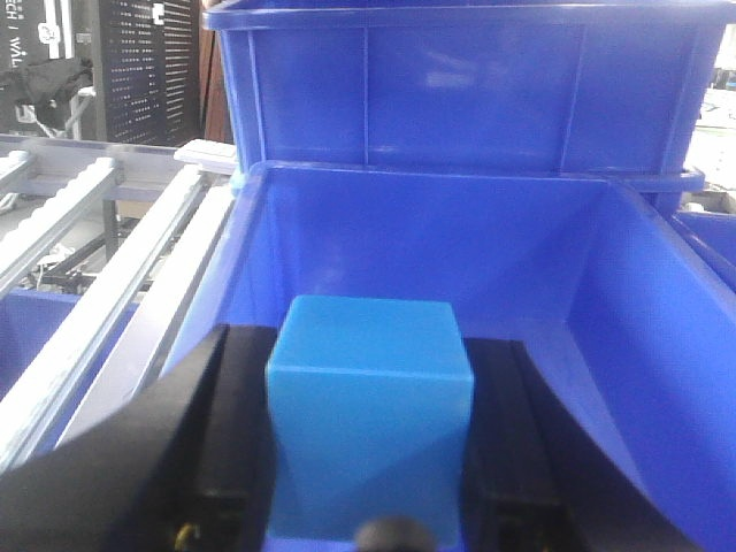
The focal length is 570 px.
Confirm or deny: the blue block at (368, 420) is wider than 2 cm.
Answer:
Yes.
The blue block at (368, 420) and the blue bin at (484, 247): distance? Report lengths in cm. Round it.
Answer:
Around 48 cm.
Please report the distance between the lens and the blue block at (368, 420). Report lengths in cm. Round it.
Answer:
Around 10 cm.
Along the viewing direction, how far away is the blue bin at (484, 247)? Report lengths in cm. Round it.
Answer:
Around 56 cm.
